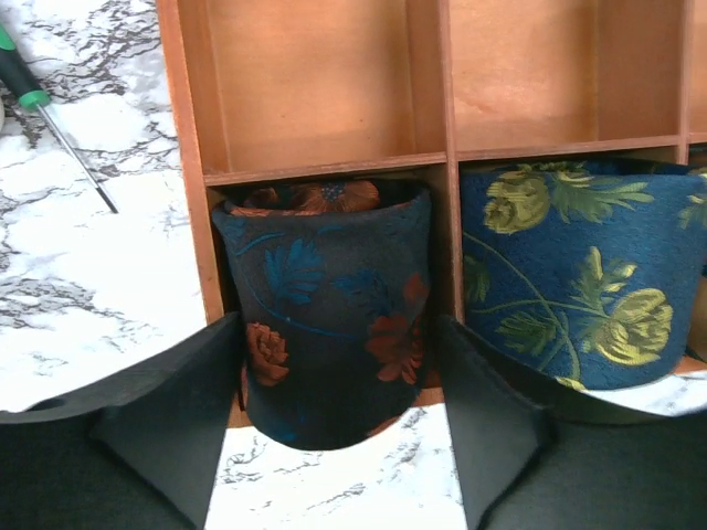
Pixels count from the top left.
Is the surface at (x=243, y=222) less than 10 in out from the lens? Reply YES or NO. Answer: YES
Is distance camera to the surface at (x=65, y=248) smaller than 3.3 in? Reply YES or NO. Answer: NO
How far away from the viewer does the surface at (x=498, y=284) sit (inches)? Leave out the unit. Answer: 5.4
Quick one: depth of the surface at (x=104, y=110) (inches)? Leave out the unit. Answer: 7.0
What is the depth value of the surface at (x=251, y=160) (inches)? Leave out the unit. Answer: 7.2
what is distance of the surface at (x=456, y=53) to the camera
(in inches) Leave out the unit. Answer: 7.2
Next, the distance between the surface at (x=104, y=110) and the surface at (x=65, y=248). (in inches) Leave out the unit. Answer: 2.4
